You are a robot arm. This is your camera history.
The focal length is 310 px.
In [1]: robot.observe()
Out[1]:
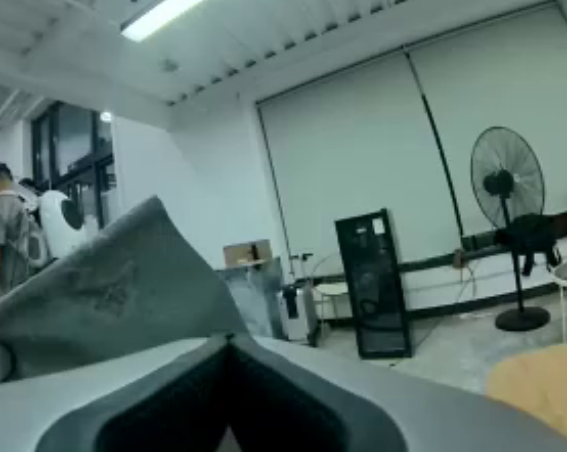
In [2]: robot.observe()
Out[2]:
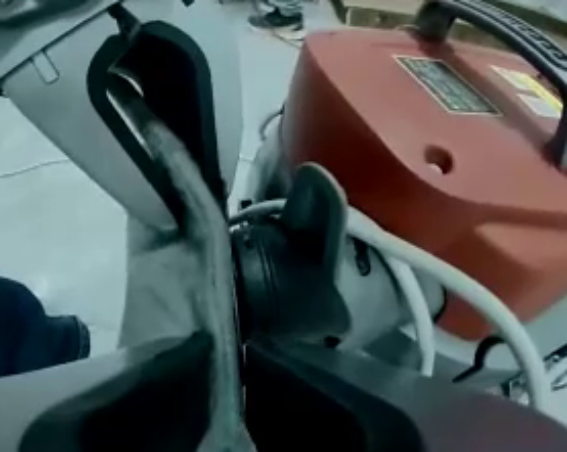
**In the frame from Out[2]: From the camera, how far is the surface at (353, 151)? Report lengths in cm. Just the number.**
13

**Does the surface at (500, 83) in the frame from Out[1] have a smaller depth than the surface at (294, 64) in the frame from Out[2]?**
nope

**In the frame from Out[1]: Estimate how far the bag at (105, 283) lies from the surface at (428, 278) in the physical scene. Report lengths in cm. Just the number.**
308

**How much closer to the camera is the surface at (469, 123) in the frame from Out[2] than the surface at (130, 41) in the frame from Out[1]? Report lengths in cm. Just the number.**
207

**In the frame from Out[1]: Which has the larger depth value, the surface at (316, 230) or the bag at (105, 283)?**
surface at (316, 230)

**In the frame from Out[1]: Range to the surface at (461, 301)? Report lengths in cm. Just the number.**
269

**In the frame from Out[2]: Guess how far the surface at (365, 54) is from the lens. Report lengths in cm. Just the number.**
16

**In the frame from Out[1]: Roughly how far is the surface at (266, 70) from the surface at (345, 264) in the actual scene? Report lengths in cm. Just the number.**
222

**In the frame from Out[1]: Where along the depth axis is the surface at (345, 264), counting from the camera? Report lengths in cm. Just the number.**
229

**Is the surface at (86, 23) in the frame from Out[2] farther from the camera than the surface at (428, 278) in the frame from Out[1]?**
nope

